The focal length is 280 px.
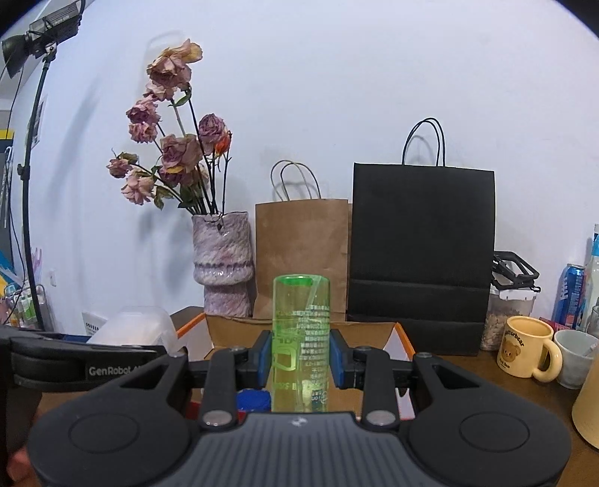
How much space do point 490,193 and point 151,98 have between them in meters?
0.628

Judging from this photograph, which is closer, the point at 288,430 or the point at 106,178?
the point at 288,430

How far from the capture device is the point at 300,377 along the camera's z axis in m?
0.120

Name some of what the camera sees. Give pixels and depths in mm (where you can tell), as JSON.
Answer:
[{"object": "white cup", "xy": [574, 357]}, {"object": "clear green plastic tube", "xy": [301, 337]}, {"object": "blue cap", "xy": [254, 400], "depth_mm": 311}, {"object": "yellow bear mug", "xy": [528, 346], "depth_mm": 316}, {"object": "blue can", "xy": [571, 296]}, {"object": "jar", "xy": [509, 311], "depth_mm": 396}]

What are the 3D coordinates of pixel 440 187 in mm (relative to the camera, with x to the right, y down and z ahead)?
(231, -138, 406)

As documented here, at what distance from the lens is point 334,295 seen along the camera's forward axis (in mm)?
532

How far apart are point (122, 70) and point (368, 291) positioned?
1165 mm

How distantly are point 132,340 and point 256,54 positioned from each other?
2.327ft

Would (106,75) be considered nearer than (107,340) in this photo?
No

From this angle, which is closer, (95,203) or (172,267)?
(172,267)

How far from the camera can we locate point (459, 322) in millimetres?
425

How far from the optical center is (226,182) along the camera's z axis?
64.1 cm

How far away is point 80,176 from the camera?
33.51 inches

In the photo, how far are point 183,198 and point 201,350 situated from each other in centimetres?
32.4

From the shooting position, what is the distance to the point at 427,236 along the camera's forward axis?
0.426 metres

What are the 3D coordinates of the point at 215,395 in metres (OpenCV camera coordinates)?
(-0.023, 0.033, 0.066)

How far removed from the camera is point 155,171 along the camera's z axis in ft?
1.763

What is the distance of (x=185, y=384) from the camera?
0.265ft
